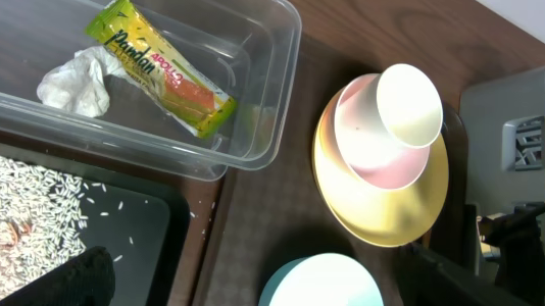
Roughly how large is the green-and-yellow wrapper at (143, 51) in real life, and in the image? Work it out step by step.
Actual span ≈ 13.4 cm
Edges: (101, 11), (220, 125)
Apparent span = √((220 − 101)² + (125 − 11)²) = 165 px
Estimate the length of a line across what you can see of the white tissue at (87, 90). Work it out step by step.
Actual span ≈ 4.7 cm
Edges: (66, 63), (104, 113)
Apparent span = √((104 − 66)² + (113 − 63)²) = 63 px
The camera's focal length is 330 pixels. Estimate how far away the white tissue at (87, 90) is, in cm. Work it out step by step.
Depth = focal length × actual span ÷ apparent span = 330 × 4.7 ÷ 63 = 24.6 cm
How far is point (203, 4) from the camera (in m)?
0.268
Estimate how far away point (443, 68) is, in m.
0.458
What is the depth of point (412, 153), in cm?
35.2
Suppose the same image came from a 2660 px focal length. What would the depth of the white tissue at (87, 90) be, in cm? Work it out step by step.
Depth = focal length × actual span ÷ apparent span = 2660 × 4.7 ÷ 63 = 198.4 cm
